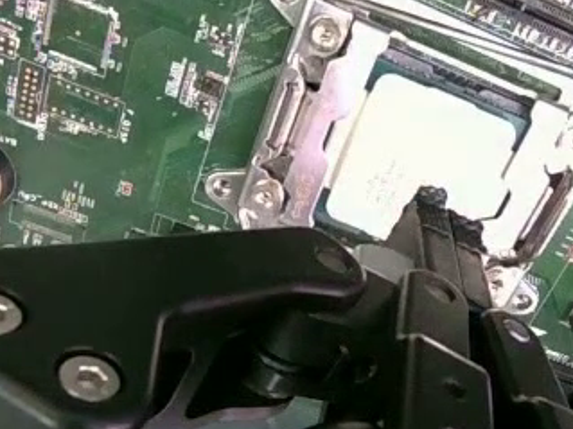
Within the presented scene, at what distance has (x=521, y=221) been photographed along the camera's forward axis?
0.623 feet

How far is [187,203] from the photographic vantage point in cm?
20.8

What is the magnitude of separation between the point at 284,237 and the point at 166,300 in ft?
0.095

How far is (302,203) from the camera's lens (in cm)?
19.5

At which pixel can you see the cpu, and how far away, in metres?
[399, 153], 0.185 metres

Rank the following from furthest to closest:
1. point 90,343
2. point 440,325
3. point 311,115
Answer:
point 311,115
point 440,325
point 90,343

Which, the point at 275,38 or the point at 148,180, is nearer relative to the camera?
the point at 275,38

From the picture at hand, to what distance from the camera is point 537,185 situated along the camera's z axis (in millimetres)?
185

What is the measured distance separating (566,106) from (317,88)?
2.50 inches

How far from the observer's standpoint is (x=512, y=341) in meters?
0.113

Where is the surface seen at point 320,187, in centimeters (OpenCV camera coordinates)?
(0.9, -0.7, 19.2)

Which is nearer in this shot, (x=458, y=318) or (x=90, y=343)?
(x=90, y=343)

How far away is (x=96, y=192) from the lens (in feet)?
0.693

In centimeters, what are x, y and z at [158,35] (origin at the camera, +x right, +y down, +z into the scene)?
(-3.1, -4.4, 18.9)

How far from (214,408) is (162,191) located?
11.5 centimetres

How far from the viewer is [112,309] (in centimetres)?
8.2

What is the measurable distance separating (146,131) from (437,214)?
0.088 metres

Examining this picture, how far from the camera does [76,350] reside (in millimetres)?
75
